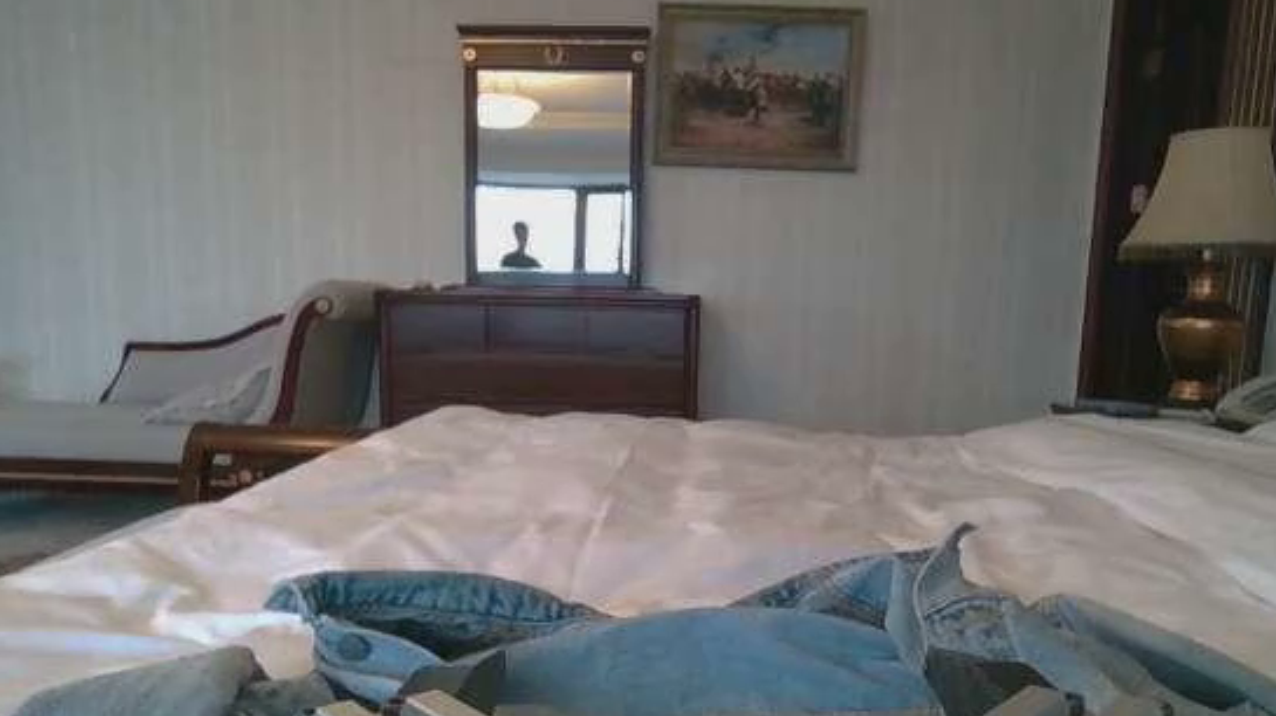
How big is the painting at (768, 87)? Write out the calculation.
Physical size ≈ 77.8 cm
Edge pixels: (659, 83), (858, 91)
Size in pixels = √((858 − 659)² + (91 − 83)²) = 199 px
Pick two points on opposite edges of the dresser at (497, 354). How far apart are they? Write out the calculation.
Physical size ≈ 113.7 cm
Edge pixels: (381, 357), (697, 350)
Size in pixels = √((697 − 381)² + (357 − 350)²) = 316 px
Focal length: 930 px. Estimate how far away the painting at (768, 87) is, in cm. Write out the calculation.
Distance from the camera = focal length × physical size ÷ size in pixels = 930 × 77.8 ÷ 199 = 363.6 cm
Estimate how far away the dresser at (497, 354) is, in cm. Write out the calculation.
Distance from the camera = focal length × physical size ÷ size in pixels = 930 × 113.7 ÷ 316 = 334.6 cm
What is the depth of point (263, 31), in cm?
360.5
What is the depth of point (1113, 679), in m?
0.44
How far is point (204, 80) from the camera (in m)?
3.64
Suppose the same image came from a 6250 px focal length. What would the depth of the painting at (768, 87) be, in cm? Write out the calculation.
Distance from the camera = focal length × physical size ÷ size in pixels = 6250 × 77.8 ÷ 199 = 2443.5 cm
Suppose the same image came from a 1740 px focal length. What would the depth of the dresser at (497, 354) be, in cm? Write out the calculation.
Distance from the camera = focal length × physical size ÷ size in pixels = 1740 × 113.7 ÷ 316 = 626.1 cm
